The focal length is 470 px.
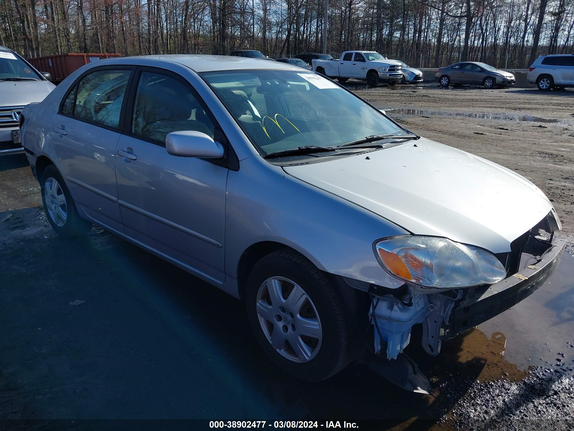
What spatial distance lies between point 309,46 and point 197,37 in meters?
11.8

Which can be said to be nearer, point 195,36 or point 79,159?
point 79,159

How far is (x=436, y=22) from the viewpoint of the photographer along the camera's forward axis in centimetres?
4525

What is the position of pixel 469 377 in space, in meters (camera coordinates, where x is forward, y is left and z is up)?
(2.79, -1.08, -0.96)

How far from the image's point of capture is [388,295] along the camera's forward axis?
229 centimetres

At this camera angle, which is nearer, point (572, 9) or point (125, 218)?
point (125, 218)

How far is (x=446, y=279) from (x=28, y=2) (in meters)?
35.4

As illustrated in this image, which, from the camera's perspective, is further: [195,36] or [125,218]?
[195,36]

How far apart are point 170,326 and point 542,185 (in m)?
5.32

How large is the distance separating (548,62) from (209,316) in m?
23.9

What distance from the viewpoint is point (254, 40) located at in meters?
41.5

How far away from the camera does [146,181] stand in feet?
11.0

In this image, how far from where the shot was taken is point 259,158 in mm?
2793

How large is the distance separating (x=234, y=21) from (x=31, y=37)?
14539 millimetres

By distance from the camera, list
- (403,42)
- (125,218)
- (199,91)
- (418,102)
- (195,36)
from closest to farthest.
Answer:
(199,91)
(125,218)
(418,102)
(195,36)
(403,42)

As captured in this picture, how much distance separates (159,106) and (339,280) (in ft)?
6.53

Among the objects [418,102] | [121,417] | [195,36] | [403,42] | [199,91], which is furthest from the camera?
[403,42]

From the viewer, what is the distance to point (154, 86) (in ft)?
11.7

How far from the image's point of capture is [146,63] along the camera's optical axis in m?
3.66

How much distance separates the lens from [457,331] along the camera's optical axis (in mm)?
2275

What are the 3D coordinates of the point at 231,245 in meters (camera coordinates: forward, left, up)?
(2.85, 0.34, -0.18)

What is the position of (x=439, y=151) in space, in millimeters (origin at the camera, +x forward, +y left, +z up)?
(3523, -1140, 475)

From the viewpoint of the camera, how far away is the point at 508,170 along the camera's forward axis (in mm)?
3590
